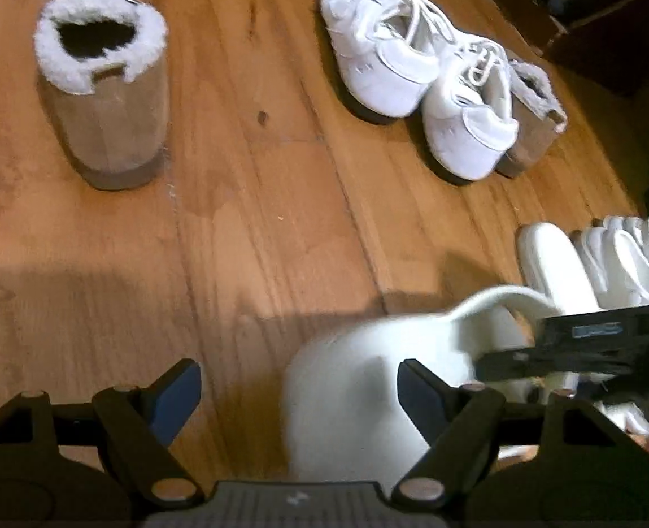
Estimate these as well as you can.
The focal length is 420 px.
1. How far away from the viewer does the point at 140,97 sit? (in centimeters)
21.5 cm
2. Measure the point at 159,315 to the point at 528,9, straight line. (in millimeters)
855 mm
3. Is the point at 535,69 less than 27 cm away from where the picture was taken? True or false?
false
